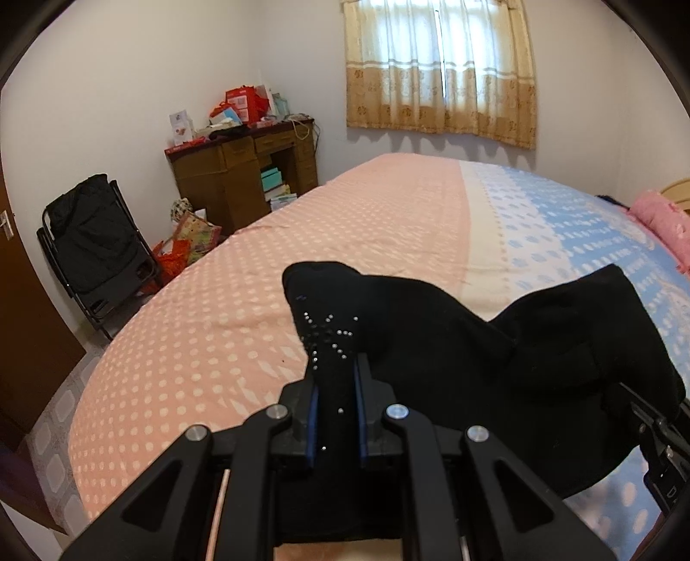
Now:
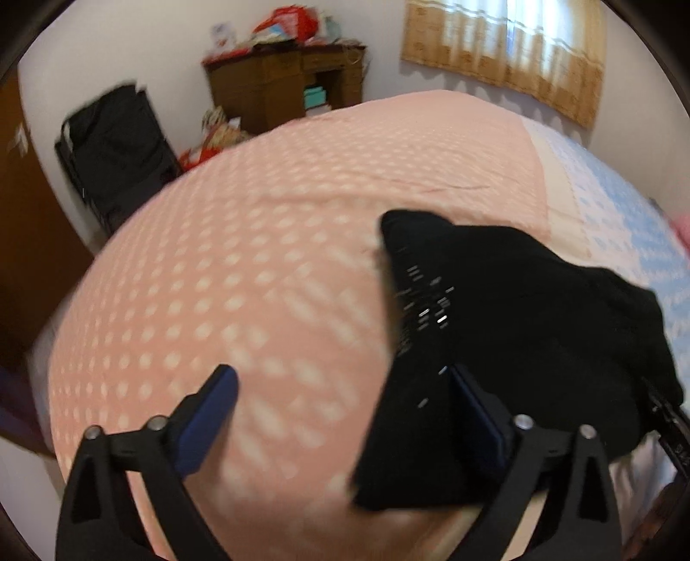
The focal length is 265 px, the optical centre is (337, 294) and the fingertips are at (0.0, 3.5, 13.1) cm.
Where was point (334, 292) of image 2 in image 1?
[262, 395]
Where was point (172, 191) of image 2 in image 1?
[149, 311]
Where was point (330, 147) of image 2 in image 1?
[264, 265]
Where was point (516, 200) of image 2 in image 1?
[431, 274]
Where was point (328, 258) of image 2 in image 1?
[259, 369]
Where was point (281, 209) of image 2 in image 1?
[227, 333]
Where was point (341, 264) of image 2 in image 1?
[267, 373]
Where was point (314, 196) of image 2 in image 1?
[249, 321]
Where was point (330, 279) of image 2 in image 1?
[260, 386]
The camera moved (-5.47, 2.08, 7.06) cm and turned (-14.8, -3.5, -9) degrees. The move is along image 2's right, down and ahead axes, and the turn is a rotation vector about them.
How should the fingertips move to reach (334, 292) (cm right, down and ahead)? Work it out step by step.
In image 1: (262, 395)
Lens distortion: too large to triangulate
Depth by eye ≈ 14.3 cm
Right of the camera = (x - centre x) · depth / focal length = (334 - 337) · 14.3 / 265 = -0.2 cm
Down from the camera = (y - centre y) · depth / focal length = (292 - 294) · 14.3 / 265 = -0.1 cm
Offset = (right, down, depth) - fingertips = (-0.2, -0.1, 14.3) - (0.0, 3.5, 13.1) = (-0.2, -3.6, 1.2) cm
Would closing now pinch that exact spot? no
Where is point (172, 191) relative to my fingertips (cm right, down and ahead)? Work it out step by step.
In image 1: (149, 311)
Lens distortion: too large to triangulate
Depth by eye ≈ 24.2 cm
Right of the camera ≈ -18.7 cm
Down from the camera ≈ -11.7 cm
Offset = (right, down, depth) - fingertips = (-18.7, -11.7, 24.2) - (0.0, 3.5, 13.1) = (-18.7, -15.2, 11.1) cm
Would closing now pinch that exact spot? no
